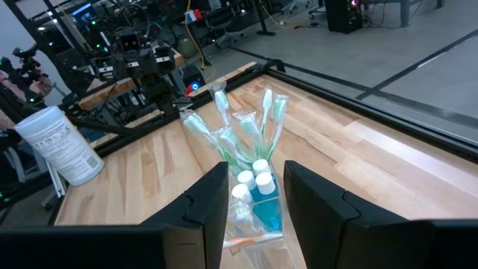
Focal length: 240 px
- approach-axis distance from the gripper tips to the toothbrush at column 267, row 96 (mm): 281
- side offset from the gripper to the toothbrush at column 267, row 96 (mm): 36 to the right
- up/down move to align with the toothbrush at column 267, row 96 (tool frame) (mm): 26 down
